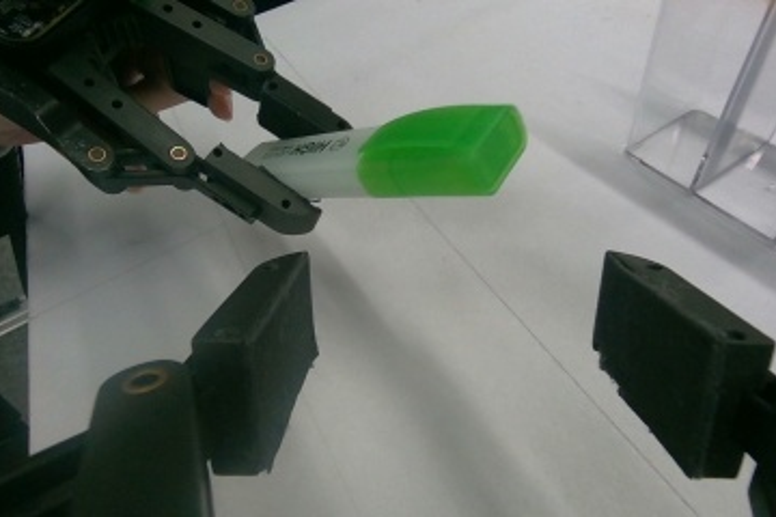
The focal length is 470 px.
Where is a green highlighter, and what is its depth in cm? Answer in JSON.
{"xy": [442, 151], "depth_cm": 10.8}
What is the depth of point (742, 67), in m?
0.187
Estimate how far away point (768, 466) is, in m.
0.064
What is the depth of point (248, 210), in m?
0.152
